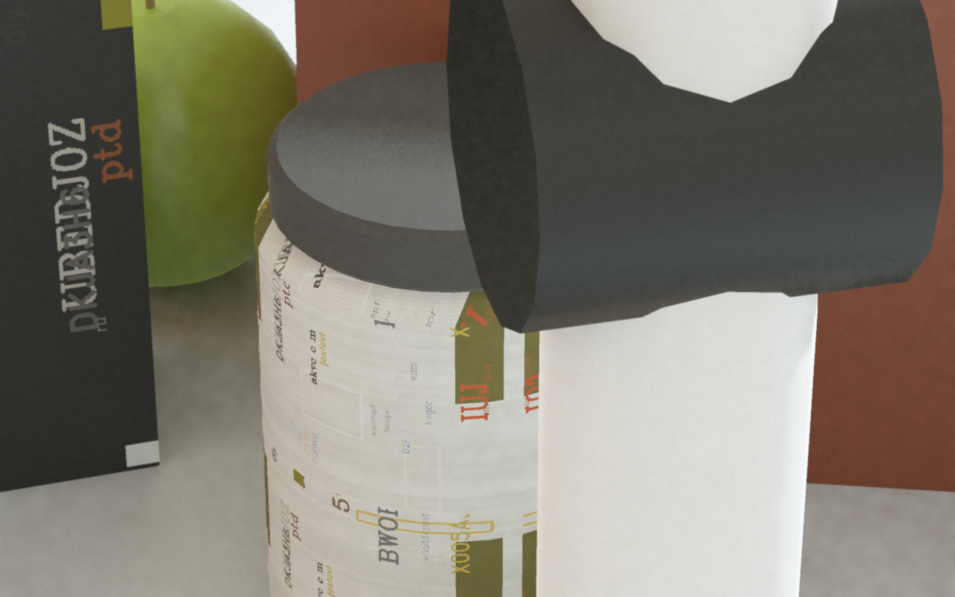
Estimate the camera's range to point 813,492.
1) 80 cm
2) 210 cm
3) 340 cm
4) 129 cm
1) 80 cm
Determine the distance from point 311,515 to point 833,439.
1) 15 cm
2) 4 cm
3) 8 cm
1) 15 cm
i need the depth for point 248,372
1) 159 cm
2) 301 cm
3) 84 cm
3) 84 cm
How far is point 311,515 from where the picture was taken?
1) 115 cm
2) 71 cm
2) 71 cm
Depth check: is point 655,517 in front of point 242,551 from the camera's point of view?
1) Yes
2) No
1) Yes
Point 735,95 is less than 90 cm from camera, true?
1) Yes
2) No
1) Yes
